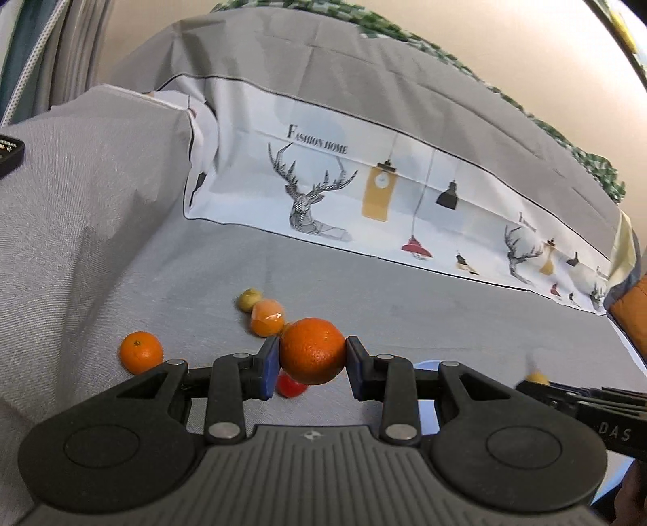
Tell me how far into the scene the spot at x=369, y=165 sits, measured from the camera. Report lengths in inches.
23.5 inches
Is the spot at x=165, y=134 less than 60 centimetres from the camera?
Yes
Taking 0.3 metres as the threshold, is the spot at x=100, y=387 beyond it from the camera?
No
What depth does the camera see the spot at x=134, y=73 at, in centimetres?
45.9 centimetres
